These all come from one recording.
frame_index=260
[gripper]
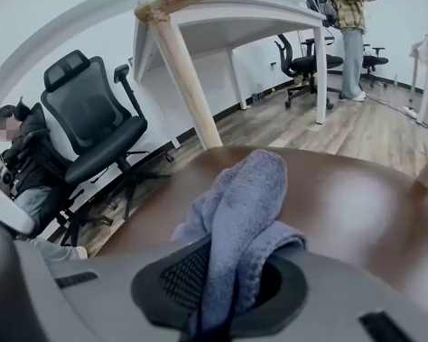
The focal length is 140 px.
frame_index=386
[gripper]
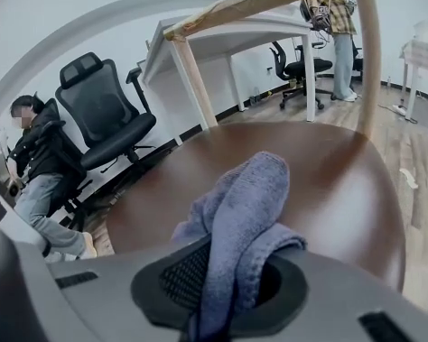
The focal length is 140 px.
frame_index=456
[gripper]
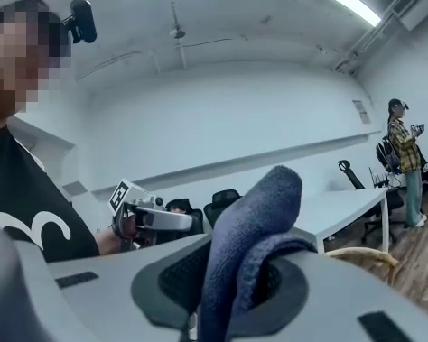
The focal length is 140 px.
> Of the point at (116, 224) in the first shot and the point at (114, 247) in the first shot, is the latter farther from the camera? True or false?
false
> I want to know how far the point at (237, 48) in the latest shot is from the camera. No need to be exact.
approximately 1.62 m
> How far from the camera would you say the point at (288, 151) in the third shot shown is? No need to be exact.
approximately 1.73 m
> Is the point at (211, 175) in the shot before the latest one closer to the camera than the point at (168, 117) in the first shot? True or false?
true
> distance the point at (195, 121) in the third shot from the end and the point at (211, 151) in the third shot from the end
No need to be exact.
approximately 0.06 m
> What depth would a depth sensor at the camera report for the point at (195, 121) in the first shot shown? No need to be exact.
approximately 0.22 m
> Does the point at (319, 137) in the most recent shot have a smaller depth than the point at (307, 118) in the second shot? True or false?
false
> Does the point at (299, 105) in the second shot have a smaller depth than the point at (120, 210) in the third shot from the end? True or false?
false
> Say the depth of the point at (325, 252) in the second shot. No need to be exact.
approximately 0.07 m
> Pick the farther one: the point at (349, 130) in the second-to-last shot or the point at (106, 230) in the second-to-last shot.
the point at (106, 230) in the second-to-last shot
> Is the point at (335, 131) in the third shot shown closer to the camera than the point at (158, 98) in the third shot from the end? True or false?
false
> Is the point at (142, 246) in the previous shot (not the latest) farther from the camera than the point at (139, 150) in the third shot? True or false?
false
